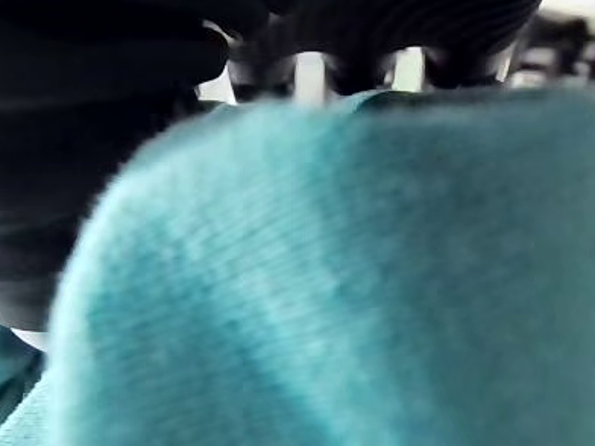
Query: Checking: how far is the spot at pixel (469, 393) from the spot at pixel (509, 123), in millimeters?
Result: 27 millimetres.
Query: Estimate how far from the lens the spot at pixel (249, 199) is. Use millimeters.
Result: 46 millimetres.
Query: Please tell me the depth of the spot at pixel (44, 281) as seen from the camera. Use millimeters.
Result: 72 millimetres.
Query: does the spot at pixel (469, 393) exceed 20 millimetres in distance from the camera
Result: Yes.
